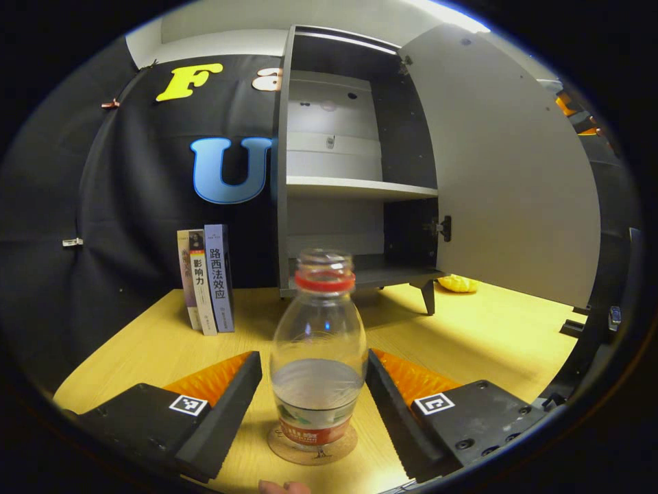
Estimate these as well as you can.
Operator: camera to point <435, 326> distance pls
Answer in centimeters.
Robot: 43.7 centimeters
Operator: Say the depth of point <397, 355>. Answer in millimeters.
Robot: 339 millimeters
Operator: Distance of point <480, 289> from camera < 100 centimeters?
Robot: yes
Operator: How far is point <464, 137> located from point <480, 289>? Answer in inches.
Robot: 24.4 inches
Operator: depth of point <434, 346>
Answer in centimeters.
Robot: 35.6 centimeters
